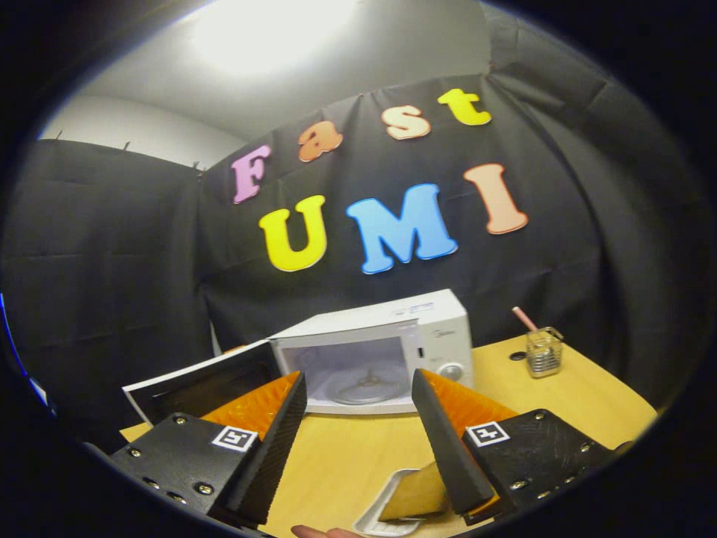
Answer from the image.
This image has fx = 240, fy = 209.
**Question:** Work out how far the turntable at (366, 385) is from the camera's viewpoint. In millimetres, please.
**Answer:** 526 millimetres

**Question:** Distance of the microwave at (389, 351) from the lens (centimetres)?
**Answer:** 63.3 centimetres

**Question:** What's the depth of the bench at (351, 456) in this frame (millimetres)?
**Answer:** 304 millimetres

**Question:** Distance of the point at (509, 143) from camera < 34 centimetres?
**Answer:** no

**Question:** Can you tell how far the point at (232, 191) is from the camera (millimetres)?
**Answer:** 1123 millimetres

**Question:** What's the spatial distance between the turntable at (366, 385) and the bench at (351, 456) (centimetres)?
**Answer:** 23.0 centimetres

